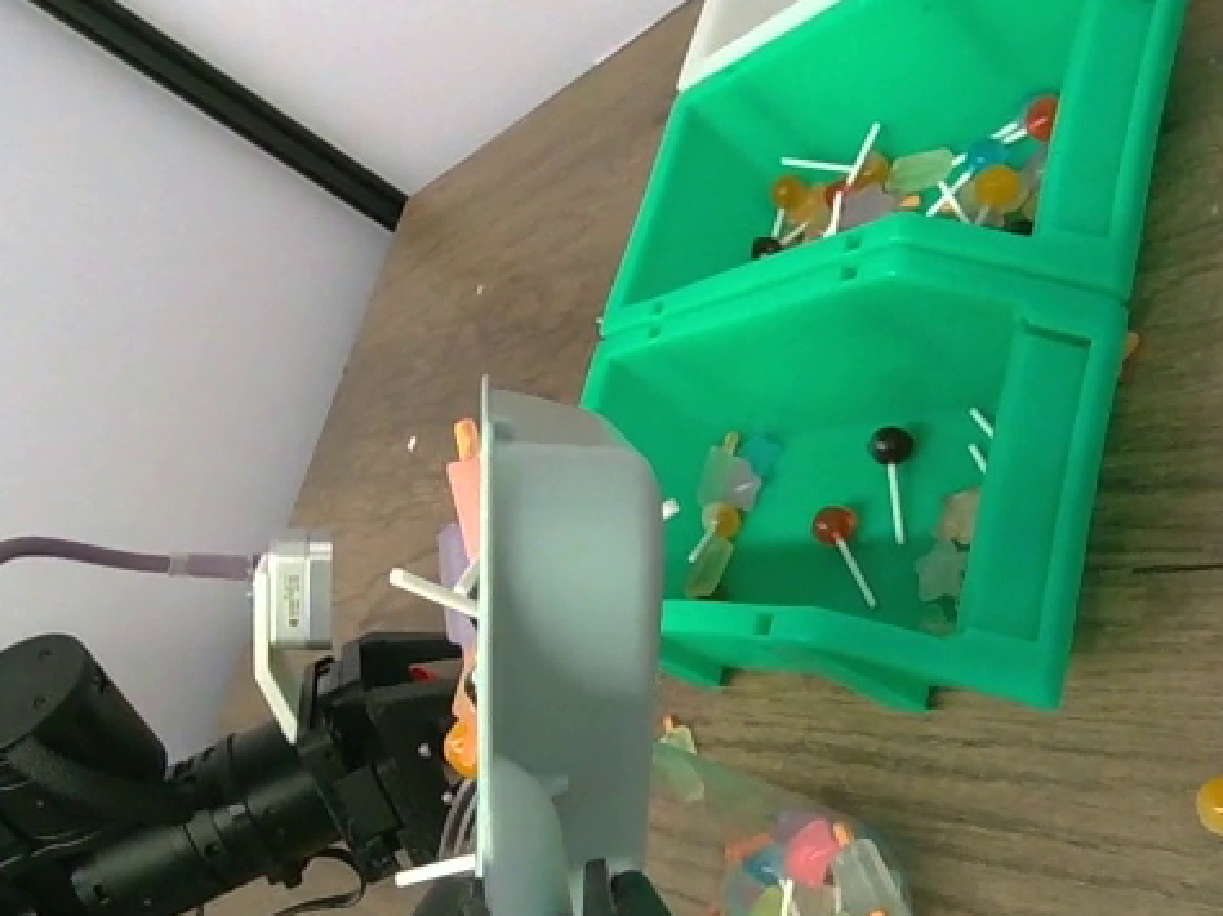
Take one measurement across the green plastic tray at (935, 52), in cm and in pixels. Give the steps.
True size ≈ 18.3 cm
Edges: (662, 149), (1158, 114)
Size in pixels = √((1158 − 662)² + (149 − 114)²) = 497 px
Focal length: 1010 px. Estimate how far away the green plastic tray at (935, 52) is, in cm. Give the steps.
Distance = focal length × true size / size in pixels = 1010 × 18.3 / 497 = 37.2 cm
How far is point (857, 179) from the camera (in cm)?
40.9
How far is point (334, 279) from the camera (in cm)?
96.1
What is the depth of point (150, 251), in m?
0.863
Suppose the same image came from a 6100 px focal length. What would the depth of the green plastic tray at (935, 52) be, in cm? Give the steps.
Distance = focal length × true size / size in pixels = 6100 × 18.3 / 497 = 224.6 cm
